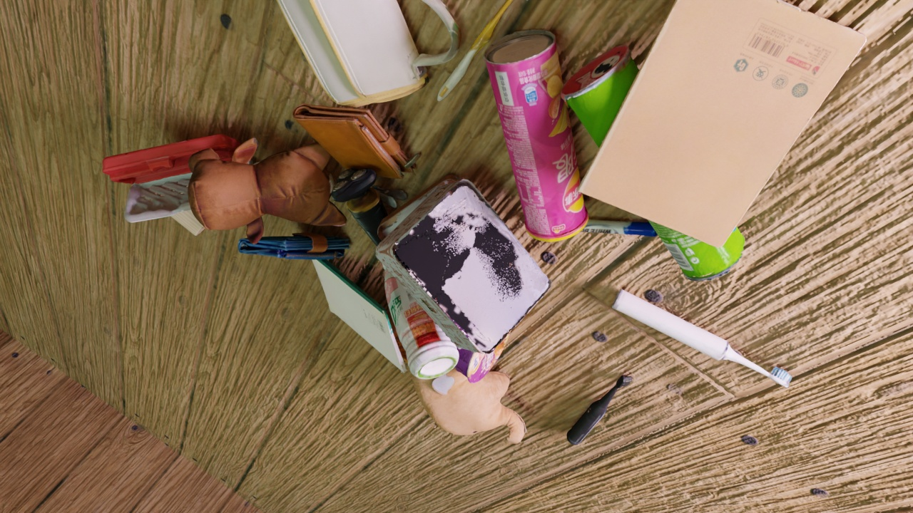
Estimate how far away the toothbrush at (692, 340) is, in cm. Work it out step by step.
Opposite edges: (615, 298), (790, 383)
Real span across the view ≈ 23.3 cm
Apparent span = sqrt((790 - 615)^2 + (383 - 298)^2) = 195 px
Focal length ≈ 650 px
Distance = focal length * real span / apparent span = 650 * 23.3 / 195 = 77.7 cm
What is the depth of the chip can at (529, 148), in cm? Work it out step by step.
Opposite edges: (517, 32), (555, 241)
Real span across the view ≈ 21.8 cm
Apparent span = sqrt((555 - 517)^2 + (241 - 32)^2) = 212 px
Distance = focal length * real span / apparent span = 650 * 21.8 / 212 = 66.8 cm
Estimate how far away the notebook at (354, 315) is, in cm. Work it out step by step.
Opposite edges: (313, 260), (405, 371)
Real span across the view ≈ 23.1 cm
Apparent span = sqrt((405 - 313)^2 + (371 - 260)^2) = 144 px
Distance = focal length * real span / apparent span = 650 * 23.1 / 144 = 104.3 cm
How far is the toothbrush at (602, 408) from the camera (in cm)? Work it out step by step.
Opposite edges: (628, 375), (569, 443)
Real span across the view ≈ 13.5 cm
Apparent span = sqrt((628 - 569)^2 + (443 - 375)^2) = 90 px
Distance = focal length * real span / apparent span = 650 * 13.5 / 90 = 97.5 cm
